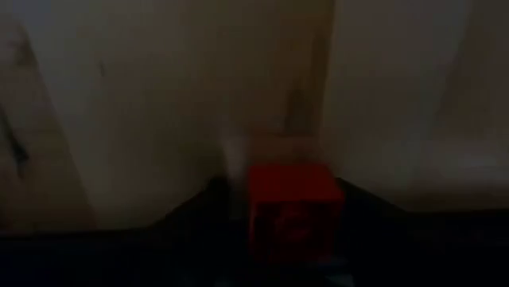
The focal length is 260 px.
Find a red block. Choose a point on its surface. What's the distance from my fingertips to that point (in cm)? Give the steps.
Where the fingertips would meet: at (280, 191), depth ≈ 11.0 cm
Red block: at (296, 194), depth ≈ 8.2 cm
Forward = object depth - fingertip depth = 8.2 - 11.0 = -2.8 cm
Right of the fingertips ≈ 0.3 cm
Down from the fingertips ≈ -0.4 cm
Straight-line distance = √(forward² + right² + down²) = √((-2.8)² + 0.3² + (-0.4)²) = 2.8 cm
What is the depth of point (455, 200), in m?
0.116
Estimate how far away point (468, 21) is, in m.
0.078
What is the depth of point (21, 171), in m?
0.093
